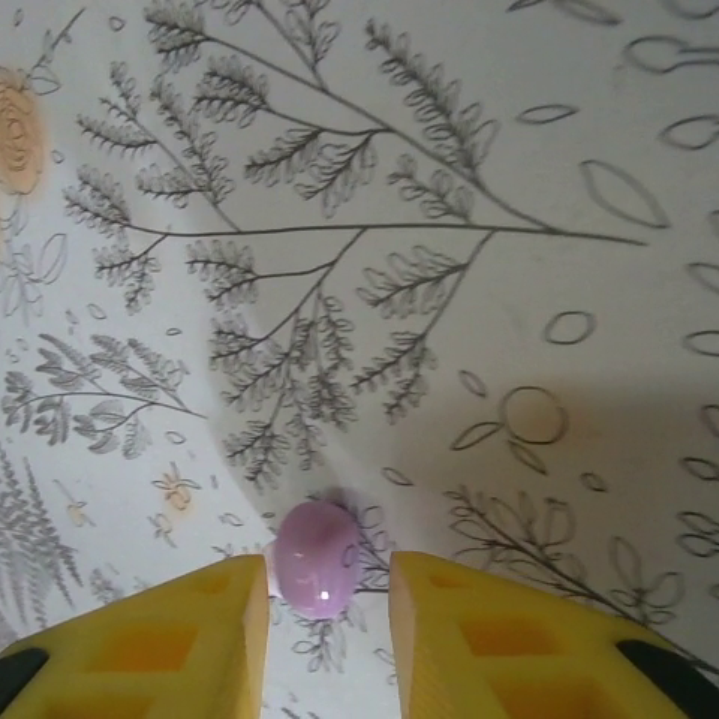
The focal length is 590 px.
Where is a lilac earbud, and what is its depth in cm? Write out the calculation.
Pixel: (318, 557)
Edges: (315, 501), (315, 617)
Size in the image = 617 - 501 = 116 px
Physical size ≈ 2.1 cm
Distance = focal length * physical size / size in the image = 590 * 2.1 / 116 = 10.7 cm
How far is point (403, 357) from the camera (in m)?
0.09
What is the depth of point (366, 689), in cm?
12.3
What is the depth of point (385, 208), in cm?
8.6
